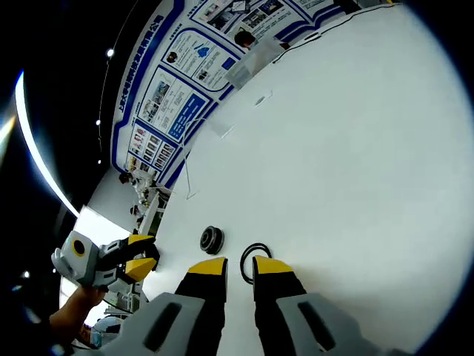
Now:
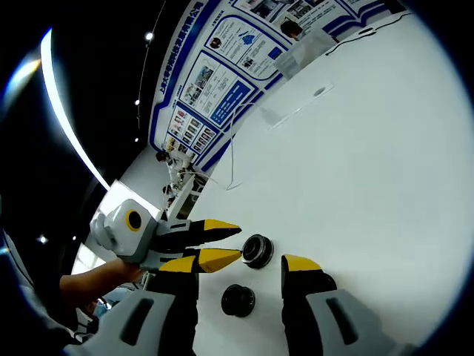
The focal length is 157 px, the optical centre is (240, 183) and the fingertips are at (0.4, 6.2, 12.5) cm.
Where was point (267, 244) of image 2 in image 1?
[217, 232]
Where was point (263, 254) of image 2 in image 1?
[214, 241]
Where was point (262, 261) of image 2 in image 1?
[215, 247]
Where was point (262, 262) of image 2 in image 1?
[215, 247]
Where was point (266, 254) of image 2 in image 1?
[217, 240]
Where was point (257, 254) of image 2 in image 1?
[210, 241]
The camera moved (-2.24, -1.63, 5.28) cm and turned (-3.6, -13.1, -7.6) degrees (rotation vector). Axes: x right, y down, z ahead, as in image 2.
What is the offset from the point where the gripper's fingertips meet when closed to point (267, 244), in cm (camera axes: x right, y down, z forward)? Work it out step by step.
Match in image 1: (217, 232)
Lens distortion: too large to triangulate
Estimated depth ≈ 17.2 cm
Right of the camera ≈ 3.2 cm
Down from the camera ≈ 7.1 cm
Offset = (right, down, depth) - fingertips = (3.2, 7.1, 17.2) - (0.4, 6.2, 12.5) = (2.8, 0.9, 4.7) cm
If I closed now, would that point be between the fingertips? no
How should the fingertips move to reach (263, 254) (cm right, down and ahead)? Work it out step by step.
Match in image 1: (214, 241)
Lens distortion: too large to triangulate
Estimated depth ≈ 16.6 cm
Right of the camera ≈ 2.7 cm
Down from the camera ≈ 8.1 cm
Offset = (right, down, depth) - fingertips = (2.7, 8.1, 16.6) - (0.4, 6.2, 12.5) = (2.3, 1.9, 4.1) cm
If I closed now, would that point be between the fingertips? no
